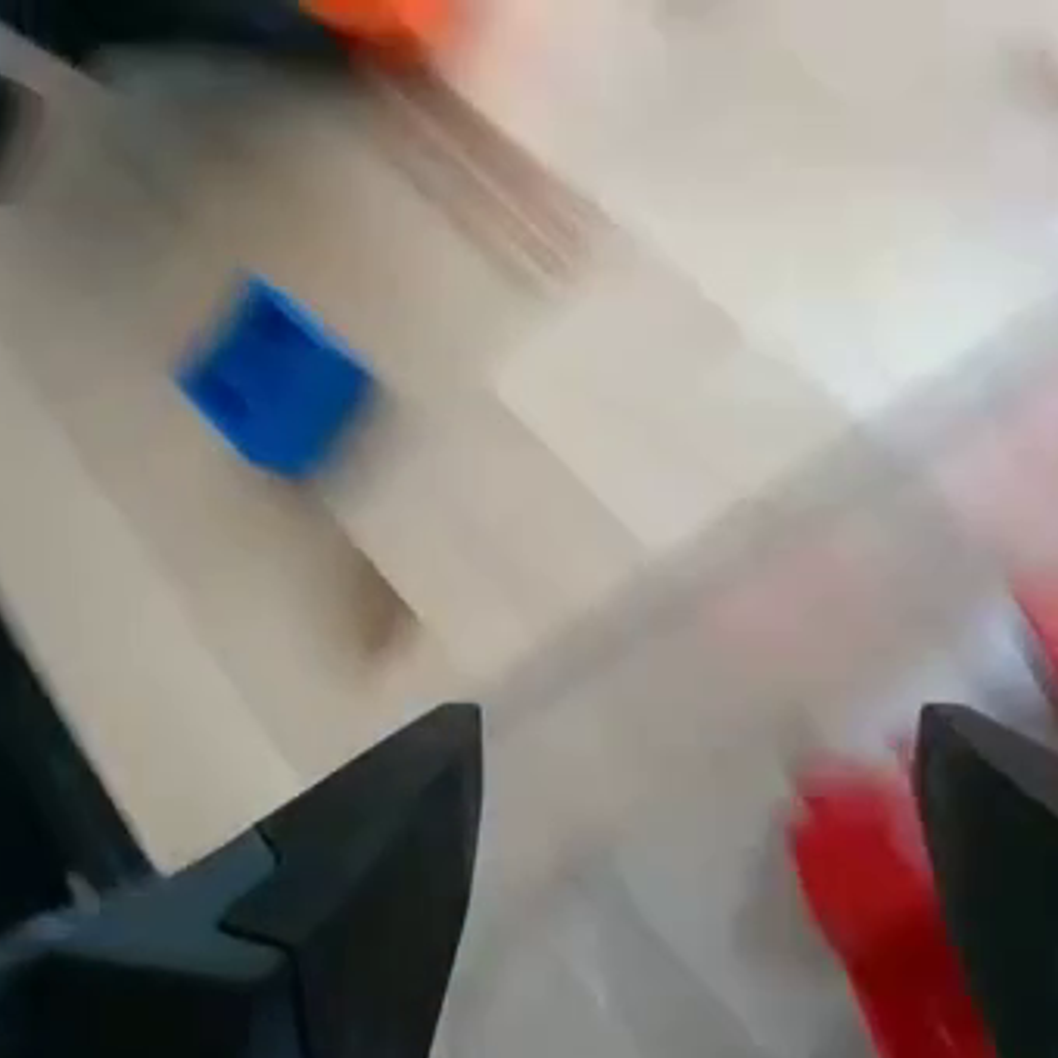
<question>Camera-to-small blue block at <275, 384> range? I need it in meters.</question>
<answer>~0.230 m</answer>
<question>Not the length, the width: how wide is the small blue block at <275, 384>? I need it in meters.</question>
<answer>~0.037 m</answer>
